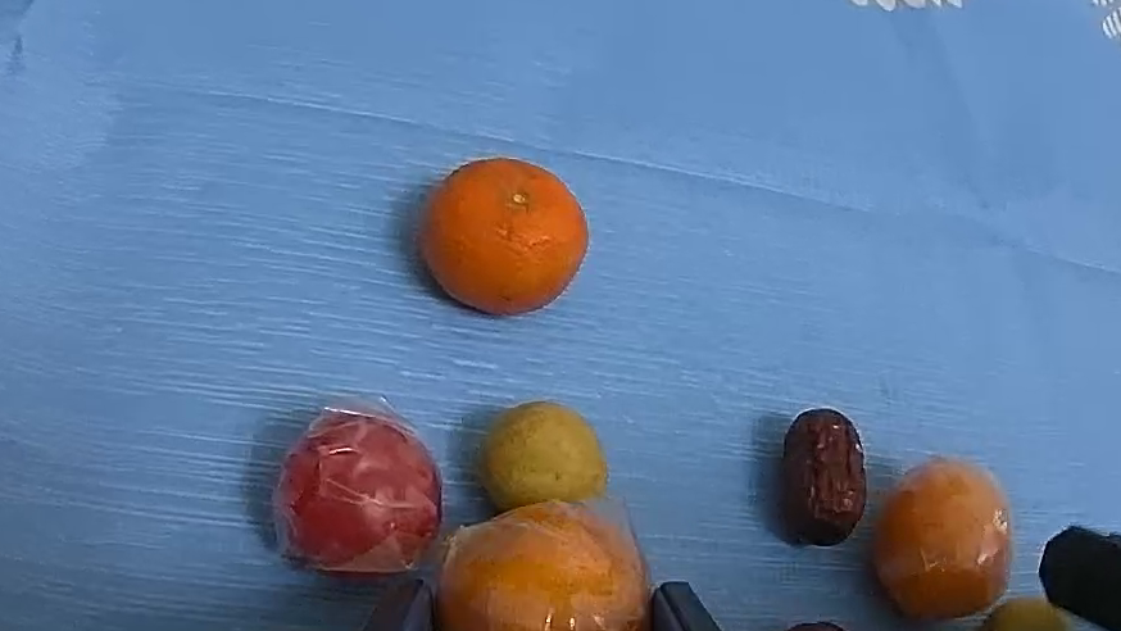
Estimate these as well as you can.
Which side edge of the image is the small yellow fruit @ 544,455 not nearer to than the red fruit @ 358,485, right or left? left
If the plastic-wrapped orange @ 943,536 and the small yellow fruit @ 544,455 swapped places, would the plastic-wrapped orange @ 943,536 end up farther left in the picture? yes
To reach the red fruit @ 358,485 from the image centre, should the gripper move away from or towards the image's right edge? away from
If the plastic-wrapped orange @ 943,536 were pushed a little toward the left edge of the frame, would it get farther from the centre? no
